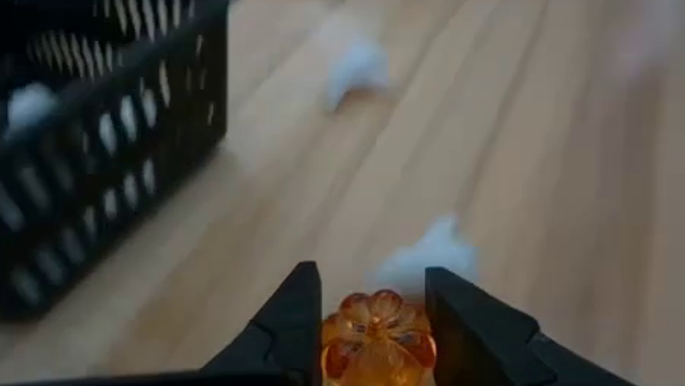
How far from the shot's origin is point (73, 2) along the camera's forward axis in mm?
180

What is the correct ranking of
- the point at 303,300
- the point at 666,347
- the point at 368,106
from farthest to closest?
the point at 368,106 > the point at 666,347 > the point at 303,300

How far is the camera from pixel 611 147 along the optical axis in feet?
0.515

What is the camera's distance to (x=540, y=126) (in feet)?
0.549

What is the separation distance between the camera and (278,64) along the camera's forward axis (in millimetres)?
210

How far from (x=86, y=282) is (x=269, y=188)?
0.059m

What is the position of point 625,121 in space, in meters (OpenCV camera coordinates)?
(0.097, -0.024, 0.165)

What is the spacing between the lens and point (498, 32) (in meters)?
0.213

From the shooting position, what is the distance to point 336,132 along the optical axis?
0.572ft

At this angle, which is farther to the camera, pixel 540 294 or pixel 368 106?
pixel 368 106

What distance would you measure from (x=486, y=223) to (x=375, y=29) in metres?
0.121

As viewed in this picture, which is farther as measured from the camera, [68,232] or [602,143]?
[602,143]

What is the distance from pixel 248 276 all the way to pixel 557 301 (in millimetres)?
81

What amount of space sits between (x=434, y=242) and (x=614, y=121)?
0.083 m

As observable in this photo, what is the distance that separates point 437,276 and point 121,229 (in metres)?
0.093

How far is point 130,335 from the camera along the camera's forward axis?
0.408 feet

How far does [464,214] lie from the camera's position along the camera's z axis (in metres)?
0.143

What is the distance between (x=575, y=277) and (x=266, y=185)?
95mm

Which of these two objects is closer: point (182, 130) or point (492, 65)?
point (182, 130)

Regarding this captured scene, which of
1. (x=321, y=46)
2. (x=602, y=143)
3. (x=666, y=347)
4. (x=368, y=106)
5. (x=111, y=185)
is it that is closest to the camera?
(x=666, y=347)

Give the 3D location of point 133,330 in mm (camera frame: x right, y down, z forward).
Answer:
(-53, 35, 125)

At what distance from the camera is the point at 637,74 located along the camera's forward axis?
0.183m

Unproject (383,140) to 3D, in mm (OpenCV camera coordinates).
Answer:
(14, -18, 170)
